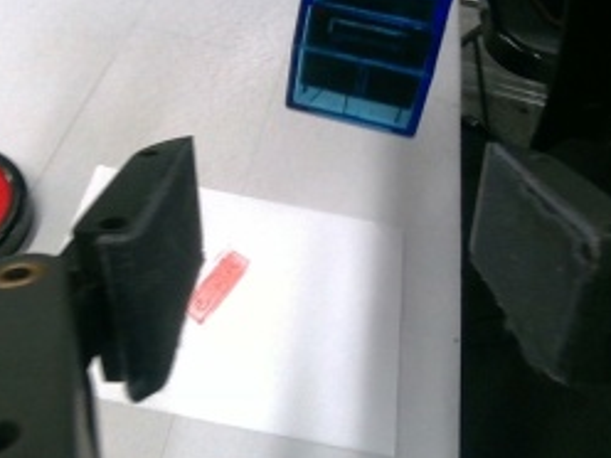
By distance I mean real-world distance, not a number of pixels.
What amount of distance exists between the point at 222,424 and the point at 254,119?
0.158 meters

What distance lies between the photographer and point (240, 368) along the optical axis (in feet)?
0.687

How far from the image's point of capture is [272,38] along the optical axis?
0.326 meters

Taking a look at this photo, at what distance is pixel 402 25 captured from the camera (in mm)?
111

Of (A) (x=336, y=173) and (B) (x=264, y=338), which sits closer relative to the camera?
(B) (x=264, y=338)

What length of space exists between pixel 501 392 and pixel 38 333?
0.685ft

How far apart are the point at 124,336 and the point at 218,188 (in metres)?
0.180

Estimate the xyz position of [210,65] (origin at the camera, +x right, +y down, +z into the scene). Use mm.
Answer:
(-54, -93, 304)

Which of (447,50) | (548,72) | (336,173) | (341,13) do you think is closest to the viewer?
(341,13)

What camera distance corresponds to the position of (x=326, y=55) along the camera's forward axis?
116 mm

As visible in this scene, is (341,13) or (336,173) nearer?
(341,13)

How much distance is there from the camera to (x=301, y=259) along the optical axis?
242 millimetres

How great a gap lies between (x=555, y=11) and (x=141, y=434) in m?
0.845

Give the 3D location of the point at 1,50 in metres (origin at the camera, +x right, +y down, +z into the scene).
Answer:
(-0.163, -0.096, 0.285)

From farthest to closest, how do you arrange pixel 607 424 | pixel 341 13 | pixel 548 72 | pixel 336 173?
1. pixel 548 72
2. pixel 336 173
3. pixel 607 424
4. pixel 341 13

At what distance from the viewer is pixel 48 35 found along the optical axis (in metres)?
0.297

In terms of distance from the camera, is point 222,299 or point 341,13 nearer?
point 341,13

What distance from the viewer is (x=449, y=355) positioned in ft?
0.744

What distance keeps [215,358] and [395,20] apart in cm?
14.7

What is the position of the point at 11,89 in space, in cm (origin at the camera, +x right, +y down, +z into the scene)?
(-15.0, -7.1, 27.1)

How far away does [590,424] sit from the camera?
0.696 feet

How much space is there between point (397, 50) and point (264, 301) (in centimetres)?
13.8

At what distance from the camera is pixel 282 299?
0.752 ft
